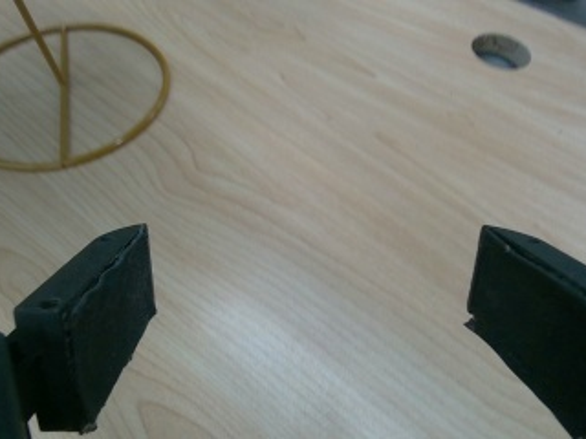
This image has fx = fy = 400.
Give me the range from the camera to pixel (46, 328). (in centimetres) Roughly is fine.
6 centimetres, roughly.

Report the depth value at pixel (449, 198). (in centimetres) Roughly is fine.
About 26 centimetres.

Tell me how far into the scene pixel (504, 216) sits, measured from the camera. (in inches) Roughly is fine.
Maybe 10 inches.

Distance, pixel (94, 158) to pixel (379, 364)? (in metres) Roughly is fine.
The distance is about 0.22 metres.

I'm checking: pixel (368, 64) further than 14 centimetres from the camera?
yep

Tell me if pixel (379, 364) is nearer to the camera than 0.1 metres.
nope

